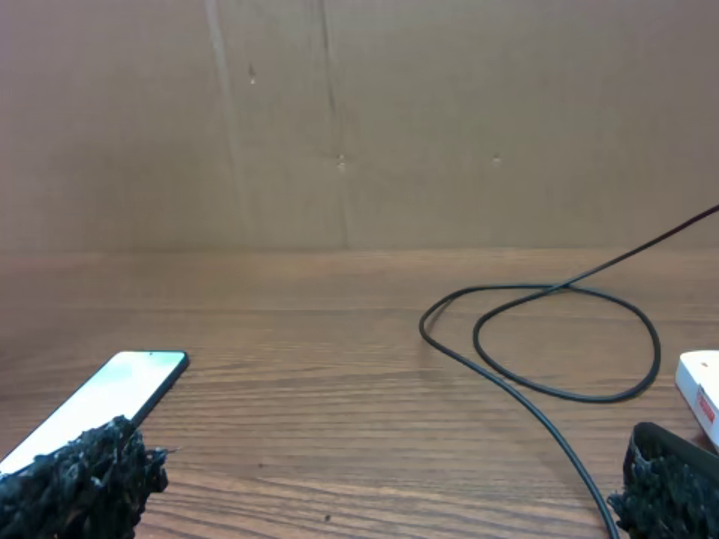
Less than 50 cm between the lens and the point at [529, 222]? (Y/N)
N
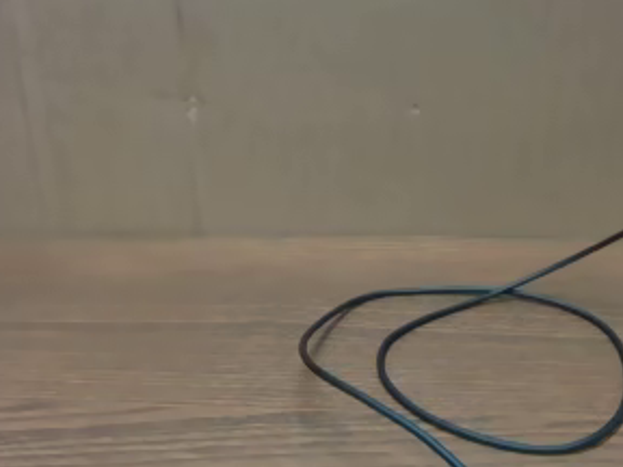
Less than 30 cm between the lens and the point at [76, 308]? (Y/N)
N
